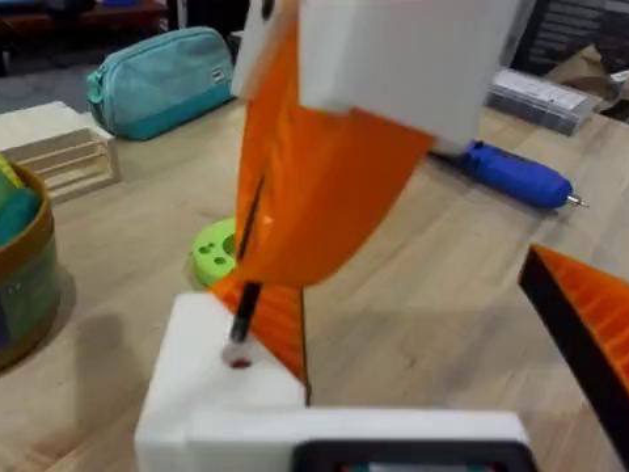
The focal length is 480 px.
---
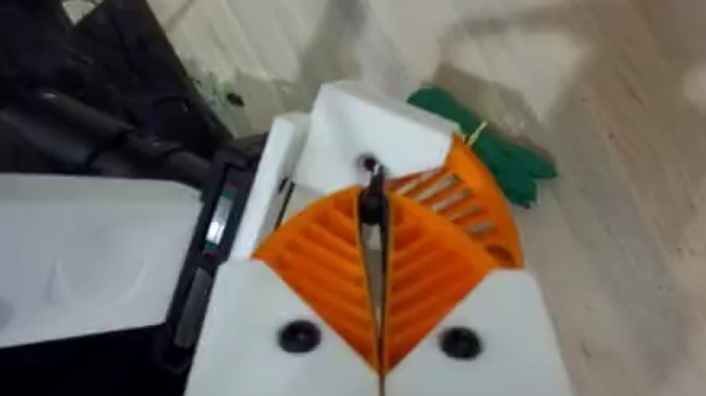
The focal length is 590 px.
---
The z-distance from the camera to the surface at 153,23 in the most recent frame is 17.2 inches.
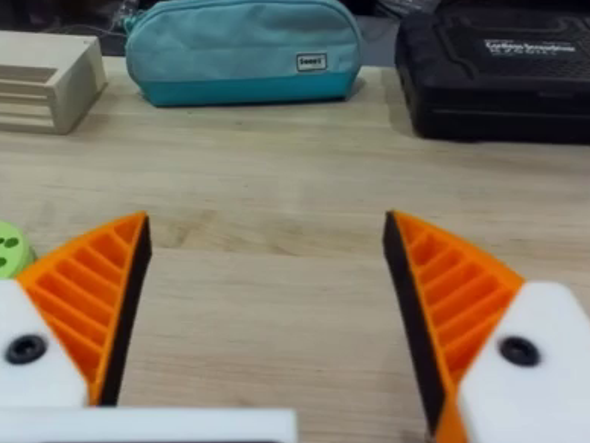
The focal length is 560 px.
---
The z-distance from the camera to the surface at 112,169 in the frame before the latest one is 9.7 inches.
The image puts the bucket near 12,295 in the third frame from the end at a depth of 11.1 inches.
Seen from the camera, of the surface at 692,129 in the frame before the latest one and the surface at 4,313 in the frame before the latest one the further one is the surface at 692,129 in the frame before the latest one.
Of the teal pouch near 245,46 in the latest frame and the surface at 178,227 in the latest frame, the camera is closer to the surface at 178,227 in the latest frame.
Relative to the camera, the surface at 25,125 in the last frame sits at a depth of 19.8 inches.
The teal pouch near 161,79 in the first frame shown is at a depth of 23.2 inches.
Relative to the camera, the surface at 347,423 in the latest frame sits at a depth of 12.2 inches.
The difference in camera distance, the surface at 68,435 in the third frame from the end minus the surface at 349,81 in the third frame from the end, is 8.0 inches.
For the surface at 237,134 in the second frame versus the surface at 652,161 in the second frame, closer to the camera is the surface at 652,161 in the second frame.
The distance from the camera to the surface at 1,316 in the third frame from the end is 11.1 inches.
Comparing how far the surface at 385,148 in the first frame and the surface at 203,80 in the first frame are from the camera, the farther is the surface at 203,80 in the first frame.
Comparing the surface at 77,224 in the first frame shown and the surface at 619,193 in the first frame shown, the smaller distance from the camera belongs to the surface at 77,224 in the first frame shown.
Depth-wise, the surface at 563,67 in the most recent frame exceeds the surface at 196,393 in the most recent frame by 7.5 inches.
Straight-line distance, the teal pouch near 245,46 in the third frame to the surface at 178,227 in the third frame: 8.4 inches.
